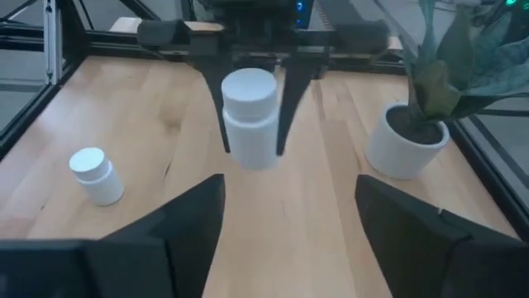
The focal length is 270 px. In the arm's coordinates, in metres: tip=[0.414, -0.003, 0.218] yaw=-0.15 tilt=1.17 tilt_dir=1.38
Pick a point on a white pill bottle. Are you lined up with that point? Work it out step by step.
White pill bottle: at (250, 116)
Where the gripper would land, going straight down: below the picture
Gap right in the picture ≈ -0.018 m
Gap up in the picture ≈ 0.074 m
Picture right, in the arm's axes = (cos(yaw), sin(yaw)) = (cos(-0.15), sin(-0.15)) = (0.989, -0.149)
Picture up, in the arm's axes = (-sin(yaw), cos(yaw)) = (0.149, 0.989)
Move = gap right * picture right + gap up * picture up = -0.018 * (0.989, -0.149) + 0.074 * (0.149, 0.989) = (-0.007, 0.076) m
Goal = tip + move = (0.414, -0.003) + (-0.007, 0.076) = (0.407, 0.073) m
Distance to move = sqrt((-0.007)^2 + 0.076^2) = 0.076 m
Lined up (within 0.02 m)? 0.076 >= 0.02, so no
